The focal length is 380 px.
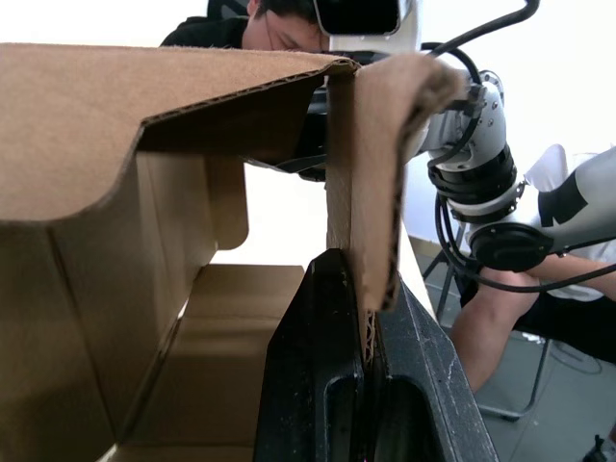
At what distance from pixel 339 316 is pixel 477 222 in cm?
30.9

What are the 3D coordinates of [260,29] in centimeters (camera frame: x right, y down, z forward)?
(-10.8, -44.1, 84.7)

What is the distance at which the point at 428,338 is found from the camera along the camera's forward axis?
2.57 inches

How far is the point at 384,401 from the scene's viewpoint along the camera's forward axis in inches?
2.33

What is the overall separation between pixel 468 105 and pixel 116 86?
0.244 meters

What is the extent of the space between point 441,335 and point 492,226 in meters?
0.305

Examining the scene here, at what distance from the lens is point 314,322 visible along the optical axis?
0.221ft

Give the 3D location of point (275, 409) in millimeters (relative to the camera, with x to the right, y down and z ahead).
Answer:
(-5, 27, 56)

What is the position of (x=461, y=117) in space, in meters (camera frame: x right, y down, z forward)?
(0.105, -0.075, 0.261)

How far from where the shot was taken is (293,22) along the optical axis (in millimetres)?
808

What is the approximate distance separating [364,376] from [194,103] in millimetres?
50

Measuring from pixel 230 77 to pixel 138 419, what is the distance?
3.83 inches

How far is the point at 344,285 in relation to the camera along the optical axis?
0.075 meters

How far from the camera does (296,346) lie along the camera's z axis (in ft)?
0.209

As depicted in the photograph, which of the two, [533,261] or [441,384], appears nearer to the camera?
[441,384]

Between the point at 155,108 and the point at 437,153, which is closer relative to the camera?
the point at 155,108

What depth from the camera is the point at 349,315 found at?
0.224ft

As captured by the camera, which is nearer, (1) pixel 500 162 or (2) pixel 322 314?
(2) pixel 322 314

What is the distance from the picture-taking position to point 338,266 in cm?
8.1

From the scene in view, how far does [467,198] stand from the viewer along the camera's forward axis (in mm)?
322
